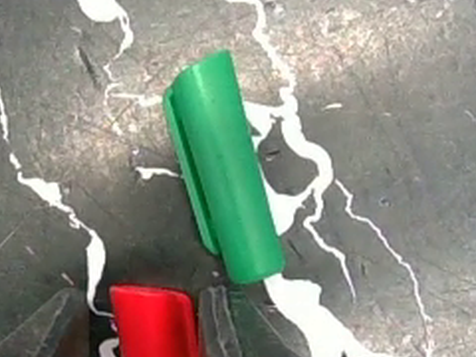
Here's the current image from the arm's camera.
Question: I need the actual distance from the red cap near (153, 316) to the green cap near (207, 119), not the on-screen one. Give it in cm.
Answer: ~3.7 cm

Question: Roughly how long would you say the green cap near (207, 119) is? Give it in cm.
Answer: ~4.0 cm

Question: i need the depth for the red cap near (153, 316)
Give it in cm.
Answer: ~14.3 cm

